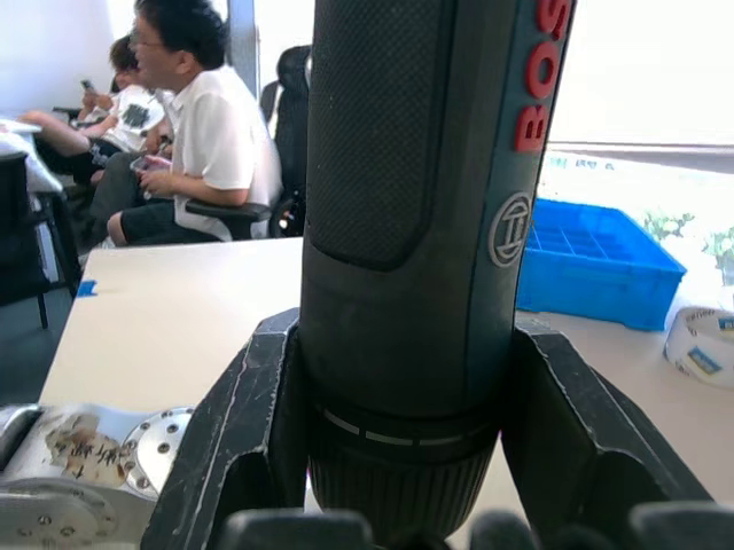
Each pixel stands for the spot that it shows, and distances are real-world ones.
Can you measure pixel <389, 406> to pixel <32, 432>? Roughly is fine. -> ~236 mm
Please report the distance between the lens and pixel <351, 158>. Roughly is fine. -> ~61 mm
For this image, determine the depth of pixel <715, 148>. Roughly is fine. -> ~695 mm
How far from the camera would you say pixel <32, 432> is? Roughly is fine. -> ~222 mm
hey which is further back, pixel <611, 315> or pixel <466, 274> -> Pixel <611, 315>
